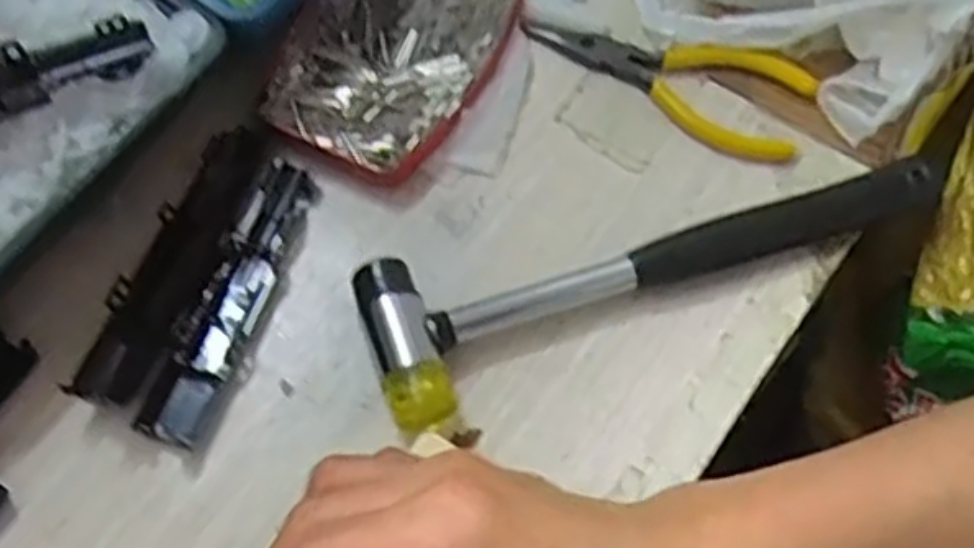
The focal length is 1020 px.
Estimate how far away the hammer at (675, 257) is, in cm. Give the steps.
Edge pixels: (355, 298), (936, 190)
Actual size across the line of sight ≈ 22.6 cm
Size in pixels = √((936 − 355)² + (298 − 190)²) = 591 px
Depth = focal length × actual size ÷ size in pixels = 1020 × 22.6 ÷ 591 = 39.0 cm
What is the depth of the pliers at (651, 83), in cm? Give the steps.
Edge pixels: (521, 21), (796, 153)
Actual size across the line of sight ≈ 12.9 cm
Size in pixels = √((796 − 521)² + (153 − 21)²) = 305 px
Depth = focal length × actual size ÷ size in pixels = 1020 × 12.9 ÷ 305 = 43.1 cm
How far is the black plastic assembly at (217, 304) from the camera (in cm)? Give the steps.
Edge pixels: (298, 168), (160, 439)
Actual size across the line of sight ≈ 11.4 cm
Size in pixels = √((298 − 160)² + (439 − 168)²) = 304 px
Depth = focal length × actual size ÷ size in pixels = 1020 × 11.4 ÷ 304 = 38.2 cm
